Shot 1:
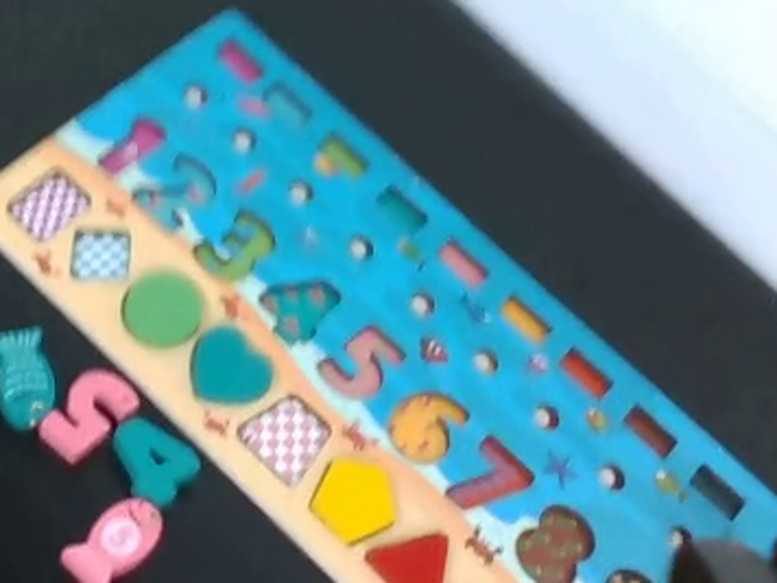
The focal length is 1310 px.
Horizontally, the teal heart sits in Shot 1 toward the left.
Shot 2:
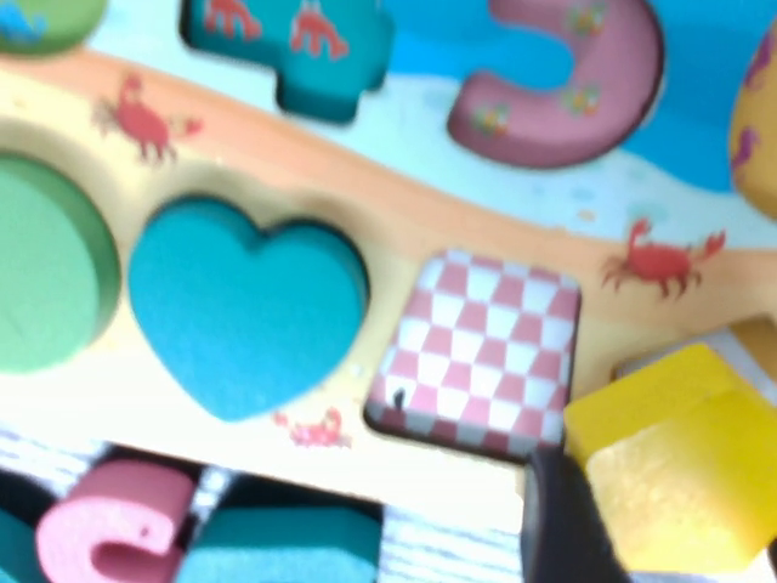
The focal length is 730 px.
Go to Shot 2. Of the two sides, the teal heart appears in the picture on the left.
